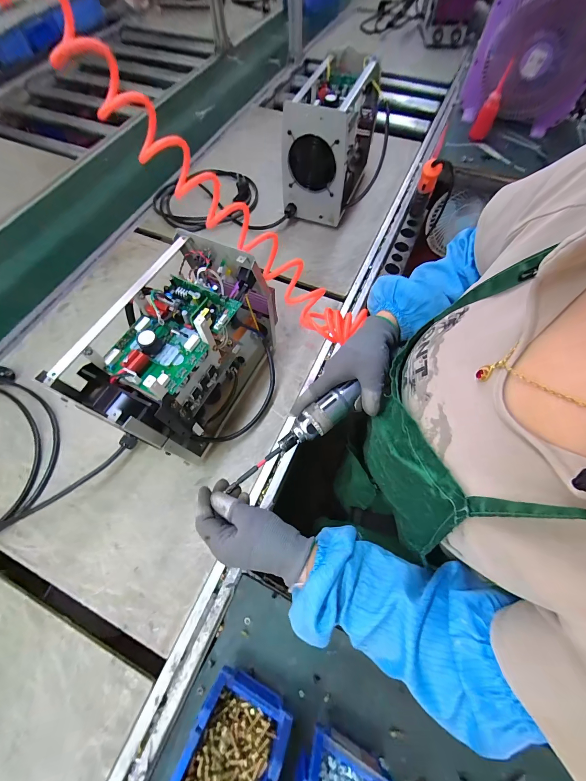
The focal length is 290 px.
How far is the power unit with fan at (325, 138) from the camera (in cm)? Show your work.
Endpoints: (347, 48), (310, 222)
Real size ≈ 44.3 cm
Apparent size = √((347 − 310)² + (222 − 48)²) = 178 px
Depth = focal length × real size ÷ apparent size = 290 × 44.3 ÷ 178 = 72.2 cm
